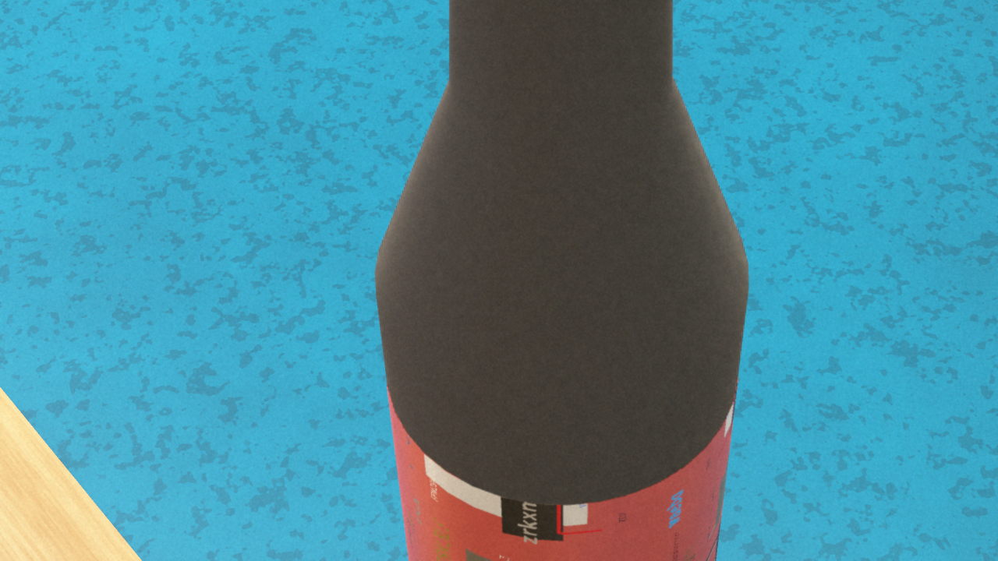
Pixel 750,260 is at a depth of 45.7cm.
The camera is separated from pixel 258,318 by 44.8cm.
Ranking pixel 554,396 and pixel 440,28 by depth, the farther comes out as pixel 440,28.
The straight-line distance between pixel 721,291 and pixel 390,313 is 5.1cm.
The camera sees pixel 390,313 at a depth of 26.1cm.
